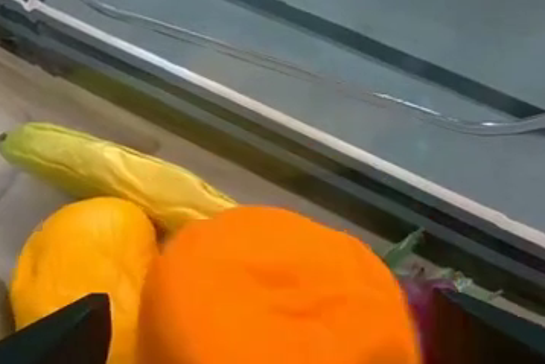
Suppose I mirror this picture across its horizontal axis. Would the yellow fruit at (78, 270) then appear on the right or left? left
Drag the corn cob at (117, 169) horizontally toward the nearest side edge of the frame. Which of its sides is at the back, left or right? right
